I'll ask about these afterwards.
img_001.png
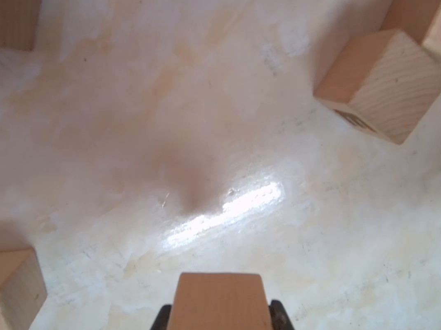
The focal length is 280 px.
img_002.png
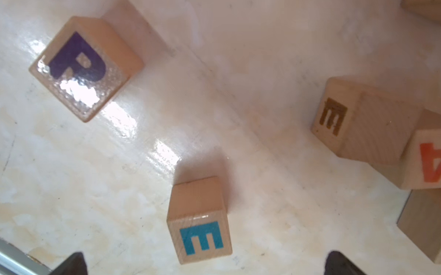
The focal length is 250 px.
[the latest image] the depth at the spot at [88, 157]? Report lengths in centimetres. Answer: 14 cm
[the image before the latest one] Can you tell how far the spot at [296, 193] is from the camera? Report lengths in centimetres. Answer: 14 cm
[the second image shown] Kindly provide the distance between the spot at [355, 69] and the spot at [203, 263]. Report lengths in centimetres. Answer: 15 cm
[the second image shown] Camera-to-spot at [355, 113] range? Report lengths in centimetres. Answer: 11 cm
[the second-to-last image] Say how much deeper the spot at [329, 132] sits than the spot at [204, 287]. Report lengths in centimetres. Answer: 5 cm
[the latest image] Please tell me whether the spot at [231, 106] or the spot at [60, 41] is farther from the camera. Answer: the spot at [231, 106]
